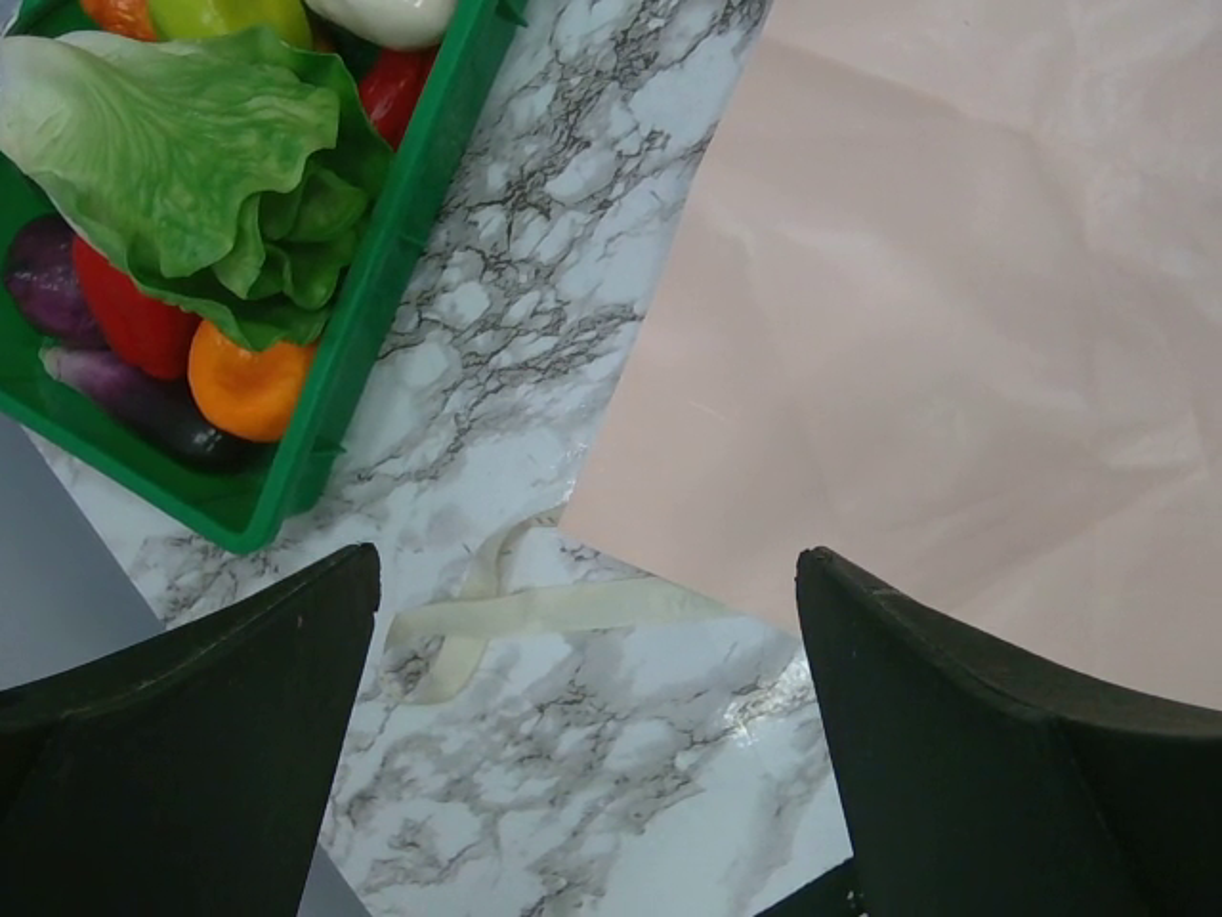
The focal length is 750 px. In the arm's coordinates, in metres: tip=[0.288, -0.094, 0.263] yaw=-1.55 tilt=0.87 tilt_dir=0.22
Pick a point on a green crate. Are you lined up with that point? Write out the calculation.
Green crate: at (239, 511)
Spot straight below the gripper: (714, 490)
Gap right in the picture ≈ -0.257 m
Gap up in the picture ≈ -0.014 m
Picture right, in the arm's axes = (cos(yaw), sin(yaw)) = (cos(-1.55), sin(-1.55)) = (0.021, -1.000)
Picture up, in the arm's axes = (-sin(yaw), cos(yaw)) = (1.000, 0.021)
Move = gap right × picture right + gap up × picture up = -0.257 × (0.021, -1.000) + (-0.014) × (1.000, 0.021) = (-0.019, 0.257) m
Target = tip + move = (0.288, -0.094) + (-0.019, 0.257) = (0.269, 0.163) m
Length of the move = √((-0.019)² + 0.257²) = 0.258 m
Lined up (within 0.02 m)? 0.258 ≥ 0.02, so no
